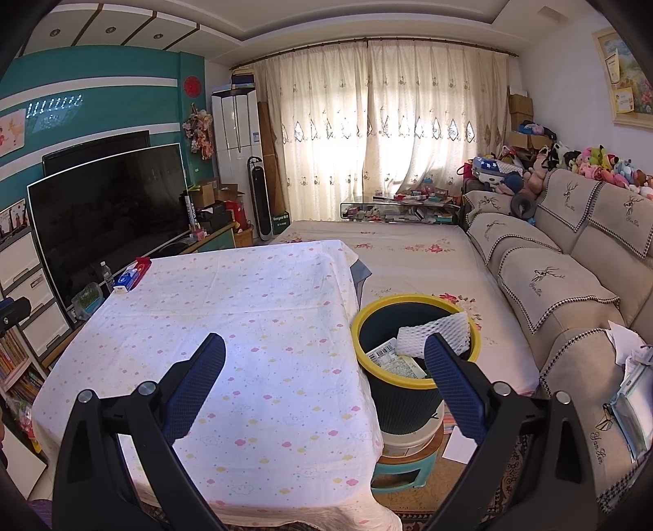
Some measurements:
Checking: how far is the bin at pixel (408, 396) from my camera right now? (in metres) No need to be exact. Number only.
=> 0.34
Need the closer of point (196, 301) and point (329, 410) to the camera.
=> point (329, 410)
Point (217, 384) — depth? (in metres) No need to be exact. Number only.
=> 0.28
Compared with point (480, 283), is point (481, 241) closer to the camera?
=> No.
